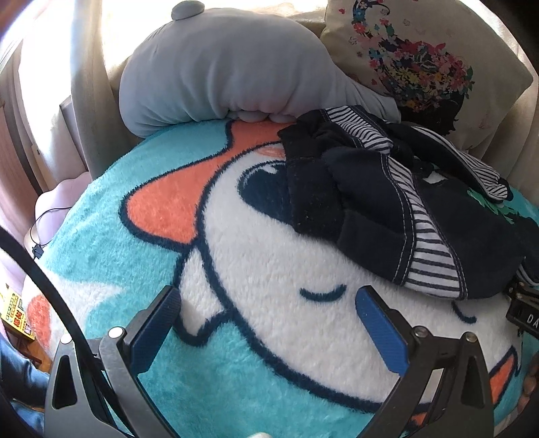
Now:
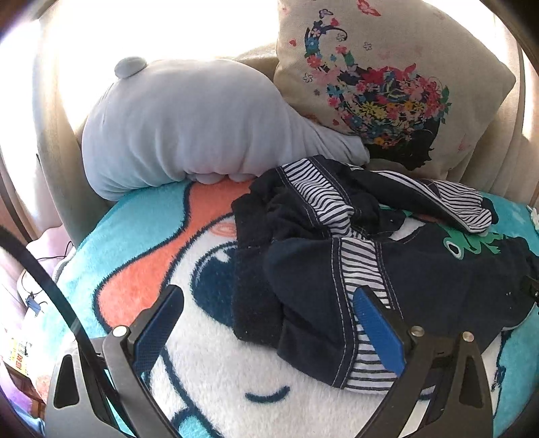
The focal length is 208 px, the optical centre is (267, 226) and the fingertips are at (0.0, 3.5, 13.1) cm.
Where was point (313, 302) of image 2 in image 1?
[374, 192]
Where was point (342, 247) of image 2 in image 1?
[388, 162]
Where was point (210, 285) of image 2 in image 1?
[258, 188]
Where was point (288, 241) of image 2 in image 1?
[343, 147]
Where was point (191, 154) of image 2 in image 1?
[244, 84]
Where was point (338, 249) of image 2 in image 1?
[386, 161]
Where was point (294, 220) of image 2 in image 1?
[342, 142]
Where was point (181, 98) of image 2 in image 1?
[239, 37]
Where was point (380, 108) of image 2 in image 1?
[414, 74]
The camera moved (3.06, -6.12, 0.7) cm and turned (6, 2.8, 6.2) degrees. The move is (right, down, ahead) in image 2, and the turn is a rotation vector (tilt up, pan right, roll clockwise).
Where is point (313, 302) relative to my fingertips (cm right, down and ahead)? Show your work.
Match in image 1: (374, 192)
Lens distortion: too large to triangulate
Depth ≈ 11.3 cm
Right of the camera ≈ 2.6 cm
Down from the camera ≈ 4.4 cm
Offset = (right, down, depth) − fingertips = (2.6, 4.4, 11.3) − (0.0, 3.5, 13.1) = (2.6, 0.9, -1.8) cm
Would the fingertips close on that exact spot? maybe
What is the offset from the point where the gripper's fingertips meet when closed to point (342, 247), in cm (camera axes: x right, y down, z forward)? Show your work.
Match in image 1: (388, 162)
Lens distortion: too large to triangulate
Depth ≈ 14.3 cm
Right of the camera ≈ 5.4 cm
Down from the camera ≈ 1.5 cm
Offset = (right, down, depth) − fingertips = (5.4, 1.5, 14.3) − (0.0, 3.5, 13.1) = (5.4, -2.0, 1.2) cm
Would the fingertips close on that exact spot? no
